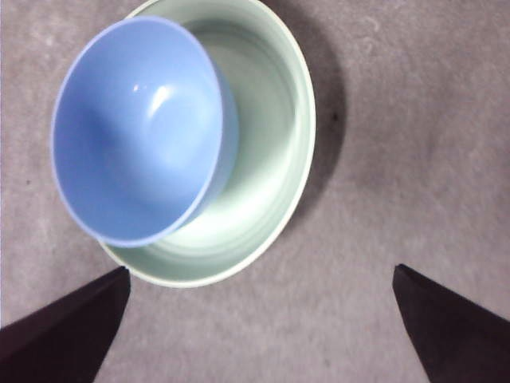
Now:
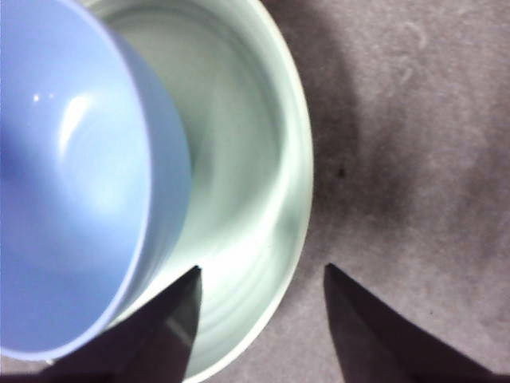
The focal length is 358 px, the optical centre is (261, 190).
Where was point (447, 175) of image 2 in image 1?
[400, 105]
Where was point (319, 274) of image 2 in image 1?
[326, 186]
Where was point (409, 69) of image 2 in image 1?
[370, 45]
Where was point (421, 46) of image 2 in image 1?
[375, 30]
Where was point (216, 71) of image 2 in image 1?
[247, 65]
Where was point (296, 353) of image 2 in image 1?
[316, 243]
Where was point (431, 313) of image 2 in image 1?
[401, 196]
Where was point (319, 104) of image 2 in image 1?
[316, 75]
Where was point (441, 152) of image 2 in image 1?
[395, 92]
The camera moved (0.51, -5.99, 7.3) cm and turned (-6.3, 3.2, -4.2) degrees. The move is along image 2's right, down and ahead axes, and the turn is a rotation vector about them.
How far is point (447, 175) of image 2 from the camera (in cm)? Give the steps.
Match in image 1: (400, 105)
Lens distortion: small
With the camera's turn undone = (400, 105) rotated by (6.3, -3.2, 4.2) degrees = (389, 74)
Shift in y = 74 - 175 = -101 px
Pixels from centre = 74 - 190 = -116 px
Depth = (focal length * move down - pixels from centre * move ahead) / shift = (358 * (-5.99) - (-116) * 7.3) / (-101) = (-2144.42 - (-846.8)) / (-101) = -1297.62 / (-101) = 12.8 cm
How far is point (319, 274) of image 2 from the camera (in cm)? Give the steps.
Match in image 1: (326, 186)
Lens distortion: small
With the camera's turn undone = (326, 186) rotated by (6.3, -3.2, 4.2) degrees = (307, 151)
Shift in y = 151 - 274 = -123 px
Pixels from centre = 151 - 190 = -39 px
Depth = (focal length * move down - pixels from centre * move ahead) / shift = (358 * (-5.99) - (-39) * 7.3) / (-123) = (-2144.42 - (-284.7)) / (-123) = -1859.72 / (-123) = 15.1 cm
